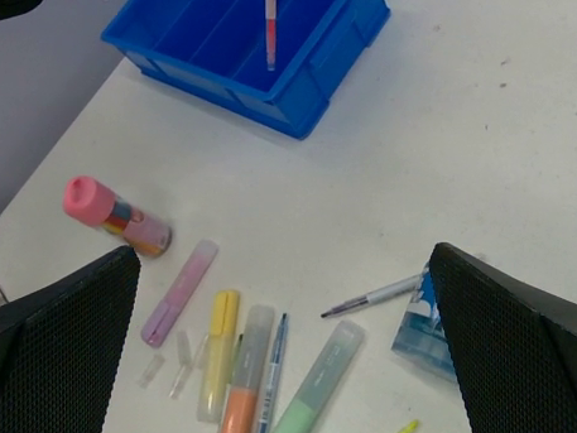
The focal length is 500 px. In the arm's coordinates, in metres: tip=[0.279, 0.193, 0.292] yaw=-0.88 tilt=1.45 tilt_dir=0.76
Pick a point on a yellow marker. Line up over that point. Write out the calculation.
Yellow marker: pixel (226, 299)
Where the gripper would land: (460, 388)
Offset right in the image ≈ -0.198 m
Offset up in the image ≈ 0.091 m
Image right, in the arm's axes = (cos(yaw), sin(yaw)) = (cos(-0.88), sin(-0.88)) = (0.637, -0.771)
Image up, in the arm's axes = (-sin(yaw), cos(yaw)) = (0.771, 0.637)
Move = offset right · image right + offset up · image up = -0.198 · (0.637, -0.771) + 0.091 · (0.771, 0.637) = (-0.056, 0.211) m
Goal = tip + move = (0.279, 0.193) + (-0.056, 0.211) = (0.223, 0.404) m
Distance to move = √((-0.056)² + 0.211²) = 0.218 m
Lined up before the move (within 0.02 m)? 0.218 ≥ 0.02, so no
